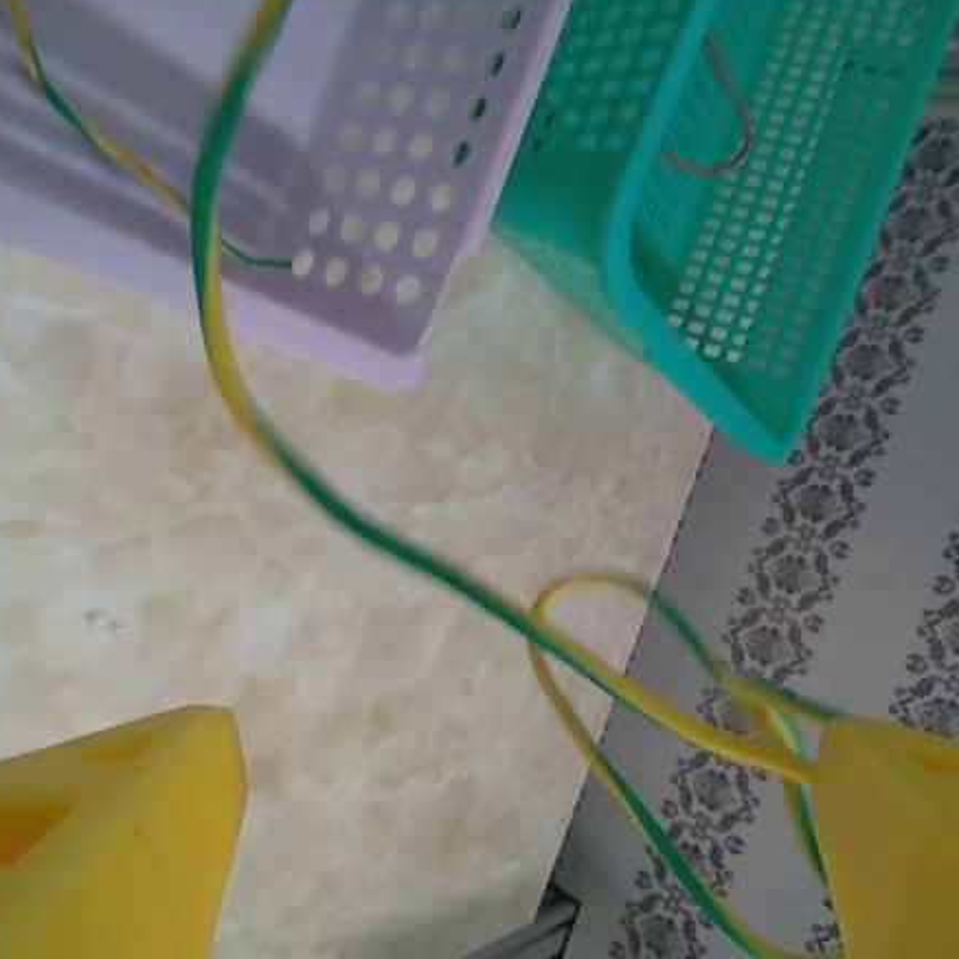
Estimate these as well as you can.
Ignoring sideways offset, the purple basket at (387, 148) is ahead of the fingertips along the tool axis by 21.4 centimeters.
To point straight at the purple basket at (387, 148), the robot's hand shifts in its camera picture up.
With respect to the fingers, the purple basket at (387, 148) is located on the left.
